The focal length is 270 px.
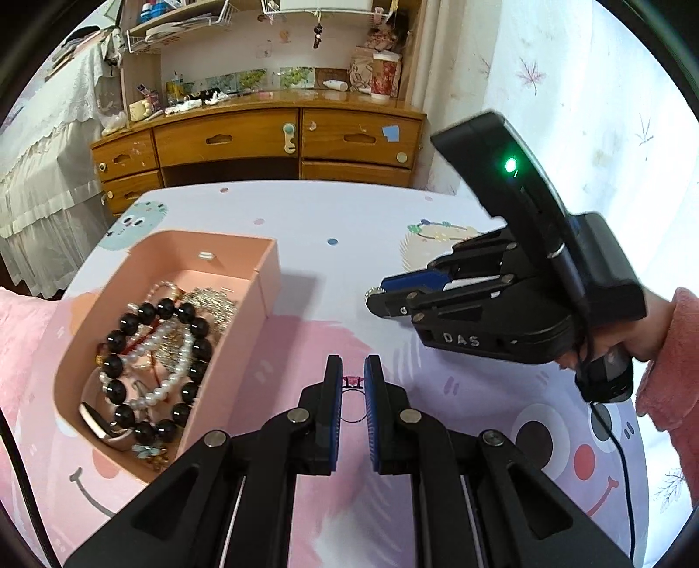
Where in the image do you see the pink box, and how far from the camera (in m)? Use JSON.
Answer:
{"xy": [245, 345], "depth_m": 0.162}

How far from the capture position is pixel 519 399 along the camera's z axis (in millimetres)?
166

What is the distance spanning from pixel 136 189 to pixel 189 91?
604mm

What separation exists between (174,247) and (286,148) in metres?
0.60

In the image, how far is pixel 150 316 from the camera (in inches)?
5.62

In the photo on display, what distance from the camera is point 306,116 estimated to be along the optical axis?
0.60 meters

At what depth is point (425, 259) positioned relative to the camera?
0.26m

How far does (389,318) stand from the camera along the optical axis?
21.0cm

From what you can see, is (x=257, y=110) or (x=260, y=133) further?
(x=260, y=133)

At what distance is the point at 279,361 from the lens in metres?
0.18

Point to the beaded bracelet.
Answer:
[131,363]

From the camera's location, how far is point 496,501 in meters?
0.04

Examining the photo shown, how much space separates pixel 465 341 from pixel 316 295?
133mm

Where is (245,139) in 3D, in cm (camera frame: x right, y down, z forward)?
(-29.4, -45.0, 63.9)

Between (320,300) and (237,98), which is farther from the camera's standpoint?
(237,98)

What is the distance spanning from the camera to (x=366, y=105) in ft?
1.93

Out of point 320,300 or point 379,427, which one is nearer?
point 379,427

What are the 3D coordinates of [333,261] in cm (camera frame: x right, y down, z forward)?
(-1.4, -3.3, 24.9)

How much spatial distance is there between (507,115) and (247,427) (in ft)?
1.75
